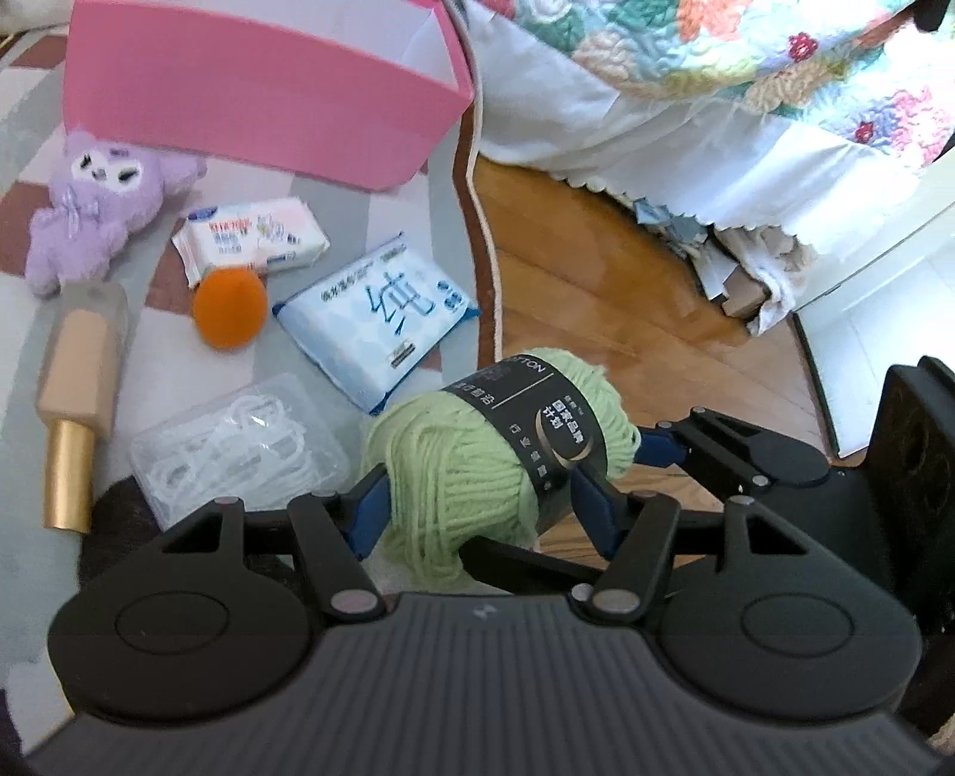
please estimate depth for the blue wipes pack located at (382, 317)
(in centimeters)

Roughly 25 centimeters

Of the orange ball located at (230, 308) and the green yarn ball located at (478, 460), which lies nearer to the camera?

The green yarn ball

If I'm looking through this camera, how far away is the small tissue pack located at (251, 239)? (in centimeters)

Roughly 21 centimeters

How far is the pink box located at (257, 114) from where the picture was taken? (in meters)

Roughly 0.22 meters

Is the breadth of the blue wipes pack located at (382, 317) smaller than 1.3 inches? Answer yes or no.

No

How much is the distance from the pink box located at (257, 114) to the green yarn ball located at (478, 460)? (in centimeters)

Roughly 25 centimeters

